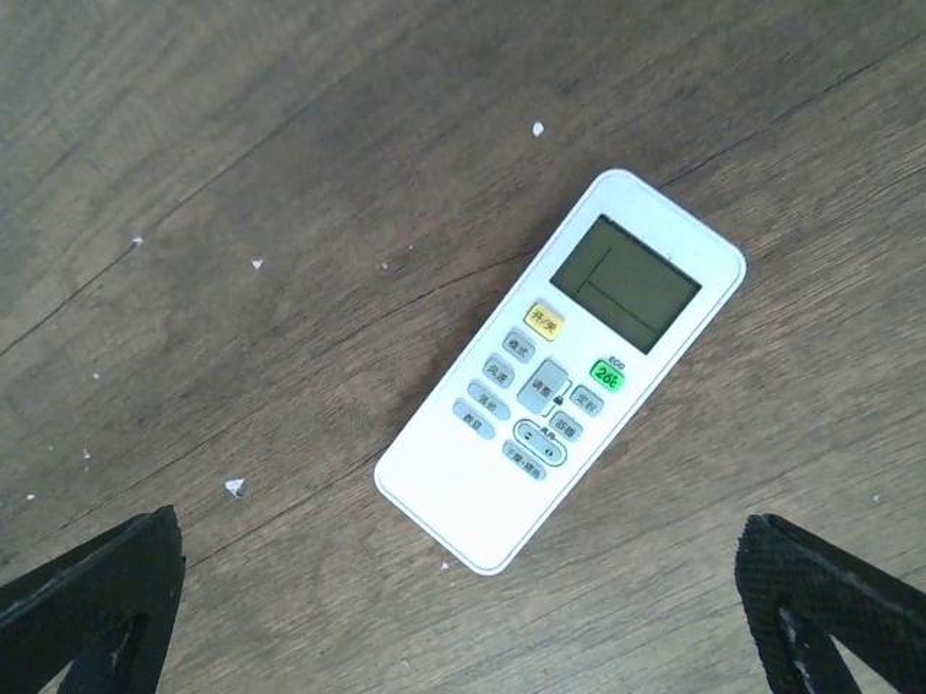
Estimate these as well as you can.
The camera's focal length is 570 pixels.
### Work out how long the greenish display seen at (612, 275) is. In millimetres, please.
Roughly 38 millimetres.

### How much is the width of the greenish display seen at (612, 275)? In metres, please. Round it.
I'd say 0.03 metres.

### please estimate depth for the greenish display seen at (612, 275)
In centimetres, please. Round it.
18 centimetres or so.

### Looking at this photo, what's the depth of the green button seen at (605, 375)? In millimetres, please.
174 millimetres from the camera.

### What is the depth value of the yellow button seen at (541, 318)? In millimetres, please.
Looks like 178 millimetres.

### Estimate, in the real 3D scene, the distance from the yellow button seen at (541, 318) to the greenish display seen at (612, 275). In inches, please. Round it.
Around 1 inch.

